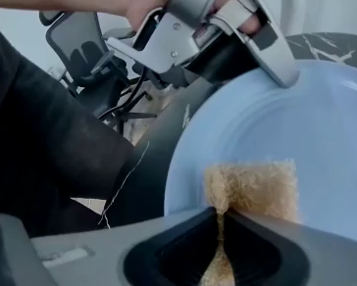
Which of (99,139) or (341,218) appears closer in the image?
(341,218)

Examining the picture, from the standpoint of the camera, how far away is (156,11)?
0.089m

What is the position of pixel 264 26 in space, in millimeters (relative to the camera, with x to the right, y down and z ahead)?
(61, -93, 82)

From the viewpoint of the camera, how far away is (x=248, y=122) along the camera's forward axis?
13.0 cm

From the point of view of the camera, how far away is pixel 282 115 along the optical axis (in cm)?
11.8

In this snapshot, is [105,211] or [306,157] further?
[105,211]

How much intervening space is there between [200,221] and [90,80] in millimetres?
1475

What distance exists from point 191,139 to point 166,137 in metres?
0.060

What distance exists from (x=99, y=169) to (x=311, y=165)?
385 mm

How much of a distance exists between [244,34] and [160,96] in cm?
141.0

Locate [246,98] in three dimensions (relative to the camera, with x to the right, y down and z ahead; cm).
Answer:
(6.4, -4.4, 12.8)

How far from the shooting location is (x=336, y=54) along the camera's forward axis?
12.1cm

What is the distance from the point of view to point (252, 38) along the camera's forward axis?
8.9 centimetres

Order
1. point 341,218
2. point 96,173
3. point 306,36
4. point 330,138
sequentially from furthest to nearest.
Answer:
1. point 96,173
2. point 306,36
3. point 330,138
4. point 341,218

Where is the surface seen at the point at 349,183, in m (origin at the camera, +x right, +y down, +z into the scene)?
(0.131, 0.037, 0.066)

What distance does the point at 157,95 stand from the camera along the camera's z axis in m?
1.462

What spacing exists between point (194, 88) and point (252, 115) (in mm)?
100

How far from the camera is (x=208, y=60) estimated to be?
13.6 centimetres

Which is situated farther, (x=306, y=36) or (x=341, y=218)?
(x=306, y=36)

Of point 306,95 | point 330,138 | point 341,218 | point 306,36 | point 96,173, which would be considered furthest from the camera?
point 96,173

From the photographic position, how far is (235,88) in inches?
4.94

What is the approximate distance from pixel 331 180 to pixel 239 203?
79mm

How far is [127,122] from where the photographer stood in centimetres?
142.5
